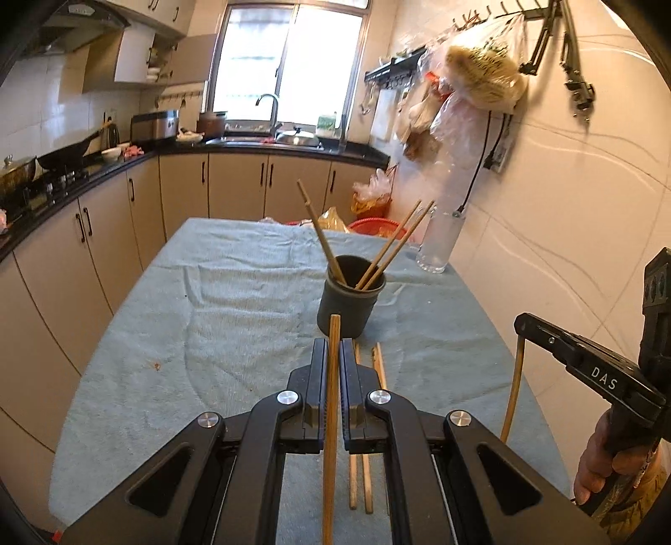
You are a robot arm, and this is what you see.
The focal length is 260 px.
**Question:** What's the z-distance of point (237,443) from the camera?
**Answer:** 6.1 cm

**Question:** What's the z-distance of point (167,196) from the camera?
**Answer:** 135.5 cm

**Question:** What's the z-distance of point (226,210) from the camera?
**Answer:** 149.3 cm

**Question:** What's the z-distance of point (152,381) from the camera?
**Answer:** 24.4 cm

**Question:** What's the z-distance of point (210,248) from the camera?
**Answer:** 50.2 cm

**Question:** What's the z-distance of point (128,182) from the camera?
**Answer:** 94.8 cm

